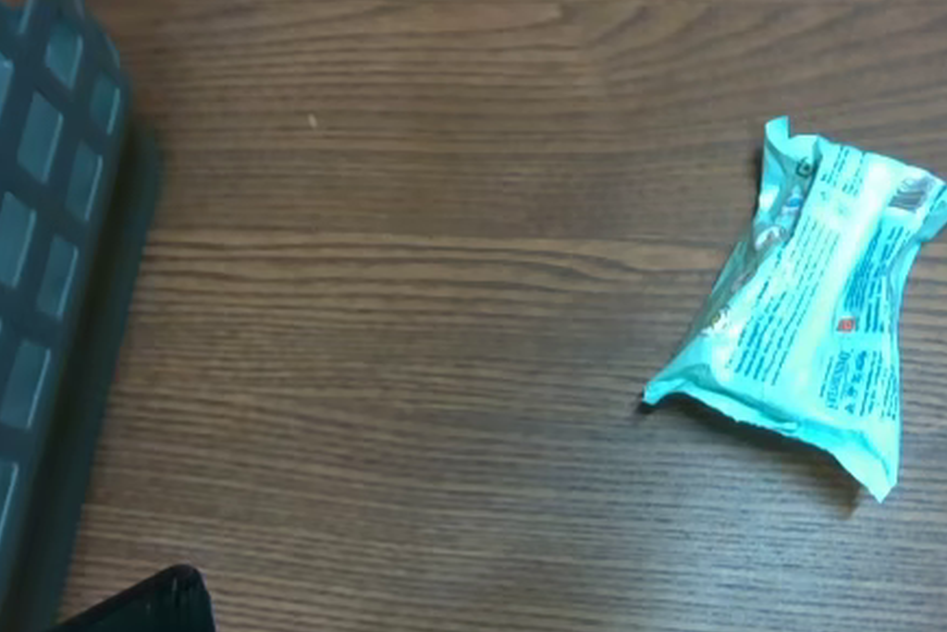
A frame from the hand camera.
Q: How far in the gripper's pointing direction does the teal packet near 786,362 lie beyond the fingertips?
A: about 12.6 cm
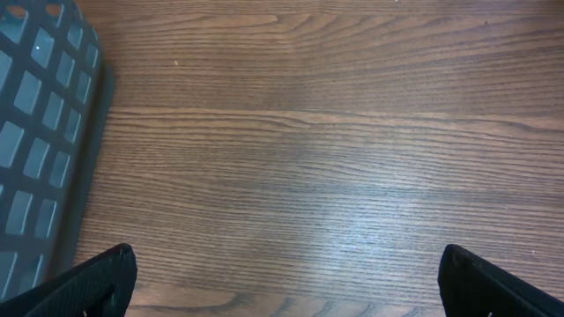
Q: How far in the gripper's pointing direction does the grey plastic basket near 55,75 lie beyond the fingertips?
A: about 13.7 cm
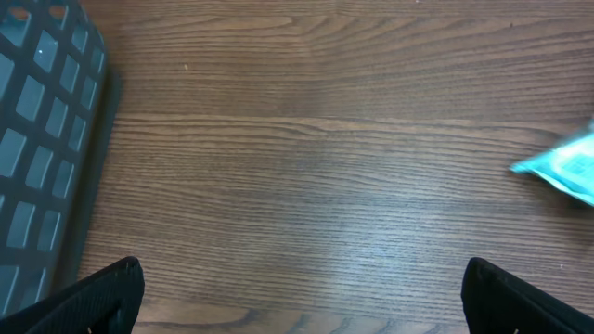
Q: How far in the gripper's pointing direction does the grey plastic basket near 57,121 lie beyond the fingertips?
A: about 12.3 cm
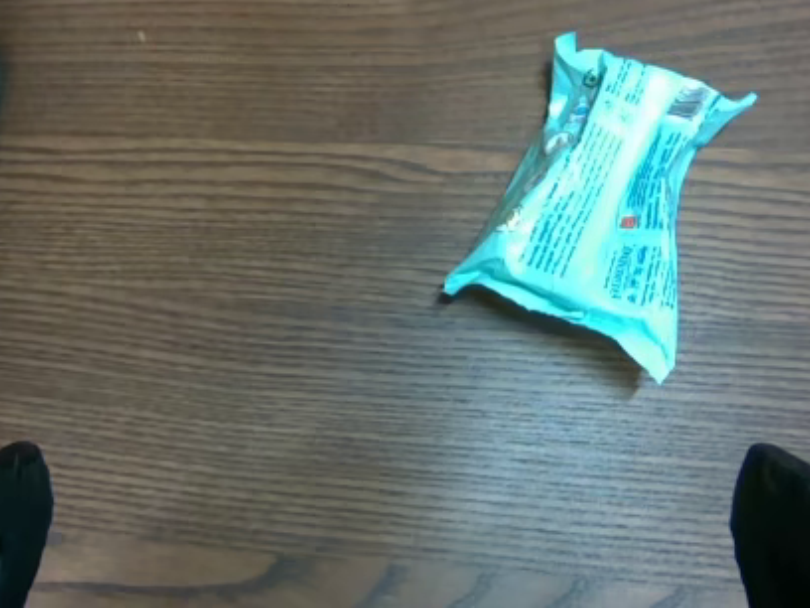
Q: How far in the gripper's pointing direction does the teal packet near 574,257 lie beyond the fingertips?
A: about 12.6 cm
